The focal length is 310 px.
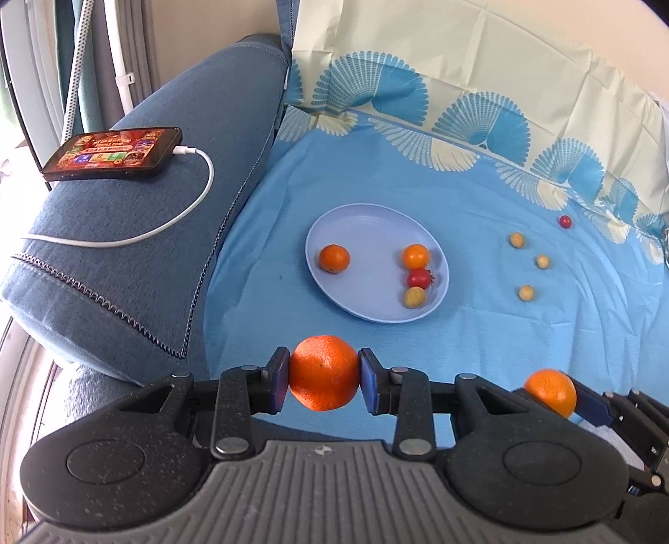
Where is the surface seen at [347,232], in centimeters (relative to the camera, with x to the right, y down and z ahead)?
(3.0, -6.6, 42.8)

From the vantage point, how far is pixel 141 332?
207 mm

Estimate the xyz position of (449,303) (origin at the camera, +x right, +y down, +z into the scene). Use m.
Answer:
(0.166, 0.031, 0.395)

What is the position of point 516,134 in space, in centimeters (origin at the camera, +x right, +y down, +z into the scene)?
(46.3, -35.3, 59.2)

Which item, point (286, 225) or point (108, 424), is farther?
point (286, 225)

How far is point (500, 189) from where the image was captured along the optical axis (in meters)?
0.57

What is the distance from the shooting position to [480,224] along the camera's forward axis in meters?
0.50

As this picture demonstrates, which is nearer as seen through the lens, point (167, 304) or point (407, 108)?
point (167, 304)

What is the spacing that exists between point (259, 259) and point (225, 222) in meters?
0.06

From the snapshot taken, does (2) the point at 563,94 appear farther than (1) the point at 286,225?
Yes

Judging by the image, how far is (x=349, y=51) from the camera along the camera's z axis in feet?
1.68

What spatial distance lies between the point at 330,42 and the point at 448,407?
0.66m

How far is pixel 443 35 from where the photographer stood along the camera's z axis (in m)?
0.47

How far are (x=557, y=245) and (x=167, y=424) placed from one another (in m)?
0.69

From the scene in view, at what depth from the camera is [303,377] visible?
126 mm

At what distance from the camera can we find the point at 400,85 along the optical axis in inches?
21.88

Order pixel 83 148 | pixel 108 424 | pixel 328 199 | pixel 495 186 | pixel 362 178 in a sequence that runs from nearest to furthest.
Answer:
pixel 108 424 < pixel 83 148 < pixel 328 199 < pixel 362 178 < pixel 495 186

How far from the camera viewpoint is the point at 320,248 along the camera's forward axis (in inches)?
15.79

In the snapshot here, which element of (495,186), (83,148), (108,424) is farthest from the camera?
(495,186)

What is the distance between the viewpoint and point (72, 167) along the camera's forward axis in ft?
0.70

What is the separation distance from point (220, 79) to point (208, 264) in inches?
11.76

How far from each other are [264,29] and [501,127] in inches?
26.08

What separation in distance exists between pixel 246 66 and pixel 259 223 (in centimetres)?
30.9
